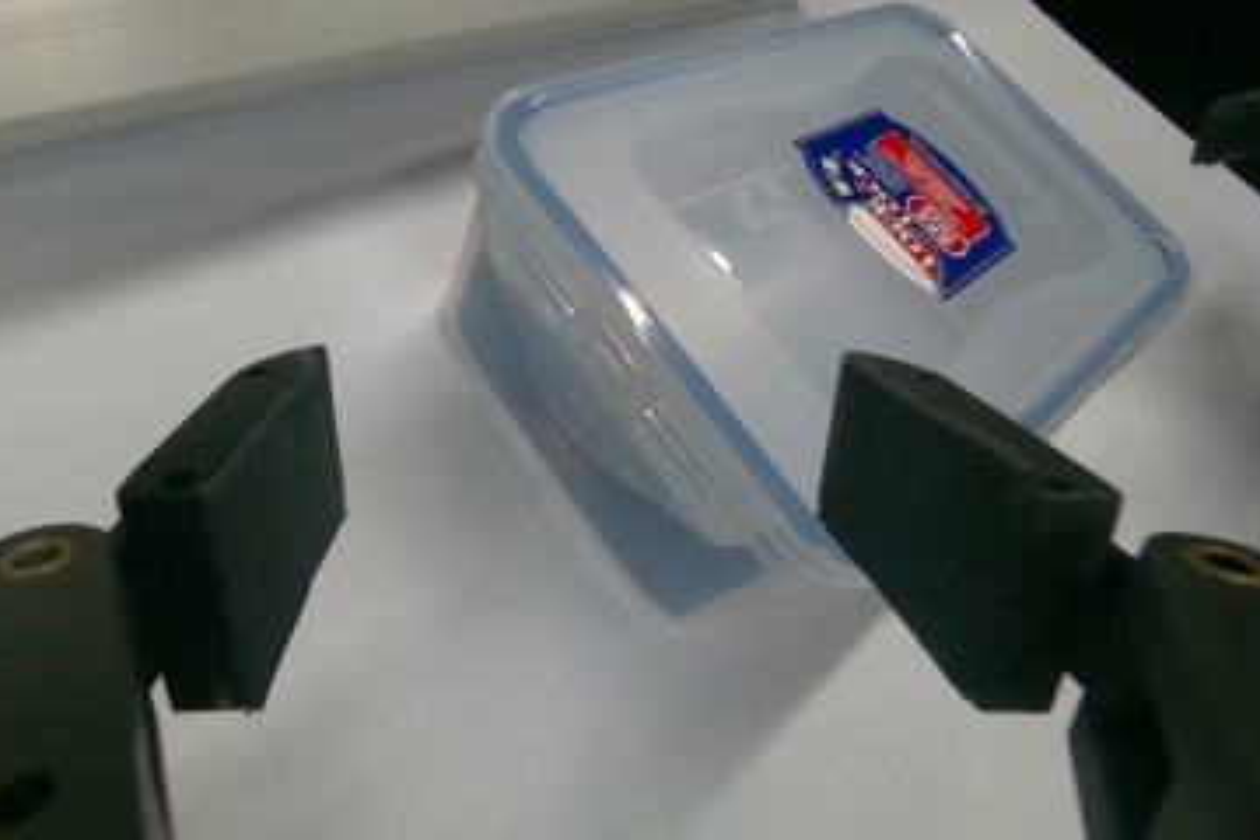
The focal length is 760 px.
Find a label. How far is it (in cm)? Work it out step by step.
Pixel: (915, 211)
Endpoints: (840, 124), (976, 279)
Apparent span = sqrt((976 - 840)^2 + (279 - 124)^2) = 206 px
Actual span ≈ 5.0 cm
Depth = focal length * actual span / apparent span = 760 * 5.0 / 206 = 18.4 cm
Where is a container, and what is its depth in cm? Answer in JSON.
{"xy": [796, 197], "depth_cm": 16.7}
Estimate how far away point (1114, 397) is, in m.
0.30
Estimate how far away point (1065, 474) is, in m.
0.07
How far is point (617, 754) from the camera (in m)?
0.17
